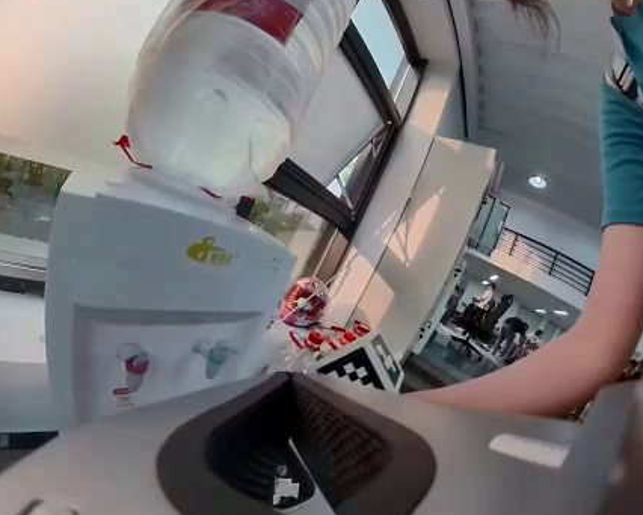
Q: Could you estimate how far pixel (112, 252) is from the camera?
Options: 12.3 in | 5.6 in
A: 5.6 in
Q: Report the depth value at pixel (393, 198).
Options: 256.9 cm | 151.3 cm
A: 151.3 cm
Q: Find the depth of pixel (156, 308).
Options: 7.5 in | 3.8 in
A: 7.5 in
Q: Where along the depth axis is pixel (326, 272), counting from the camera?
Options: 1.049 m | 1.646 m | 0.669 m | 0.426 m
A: 1.646 m
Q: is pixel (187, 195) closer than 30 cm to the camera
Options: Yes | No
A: Yes
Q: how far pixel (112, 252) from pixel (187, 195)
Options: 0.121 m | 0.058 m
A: 0.121 m
